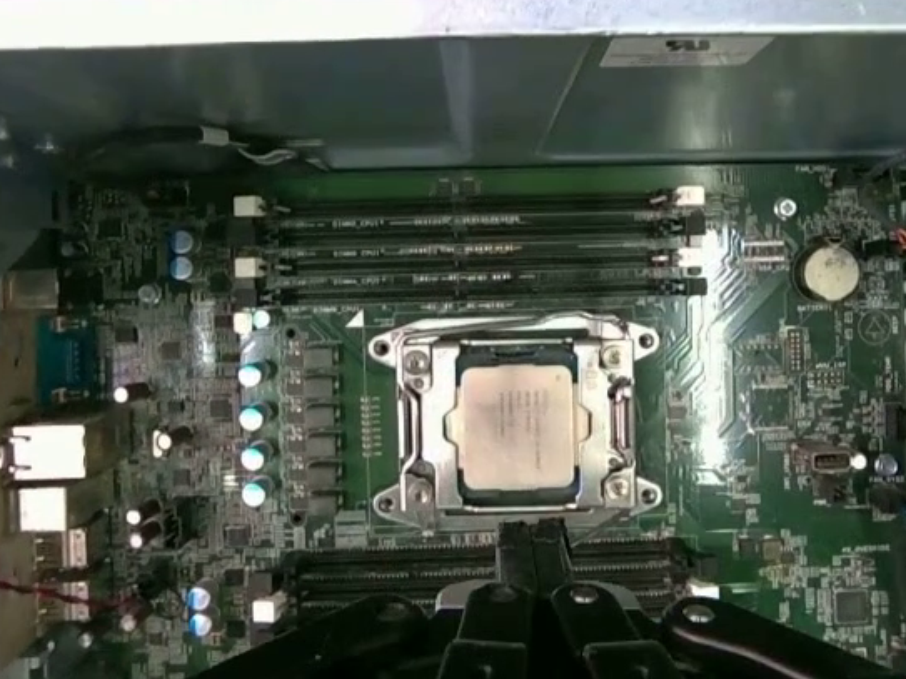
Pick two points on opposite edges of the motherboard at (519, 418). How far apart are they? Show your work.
True span ≈ 28.3 cm
Opposite edges: (96, 431), (905, 408)
Span in the image = √((905 − 96)² + (431 − 408)²) = 809 px
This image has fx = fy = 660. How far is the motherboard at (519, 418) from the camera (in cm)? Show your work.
Depth = focal length × true span / span in the image = 660 × 28.3 / 809 = 23.1 cm
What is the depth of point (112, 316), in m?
0.235
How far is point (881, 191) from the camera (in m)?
0.241
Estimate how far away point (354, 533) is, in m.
0.237
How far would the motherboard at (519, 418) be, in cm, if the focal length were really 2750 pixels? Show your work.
Depth = focal length × true span / span in the image = 2750 × 28.3 / 809 = 96.2 cm
